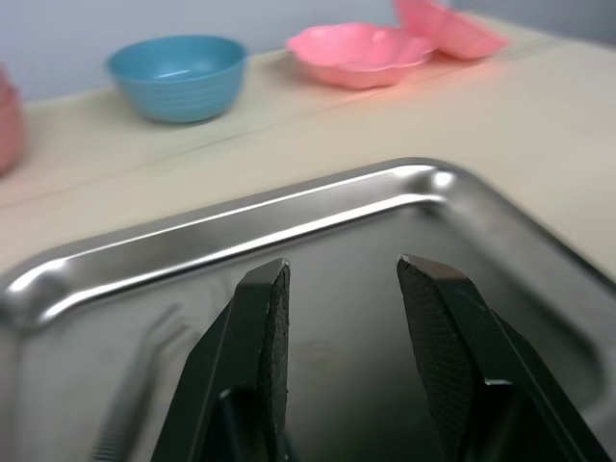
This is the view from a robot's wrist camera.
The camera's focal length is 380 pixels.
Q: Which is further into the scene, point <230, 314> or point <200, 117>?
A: Point <200, 117>.
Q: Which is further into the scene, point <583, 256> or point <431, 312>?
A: Point <583, 256>.
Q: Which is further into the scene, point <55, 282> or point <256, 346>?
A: Point <55, 282>.
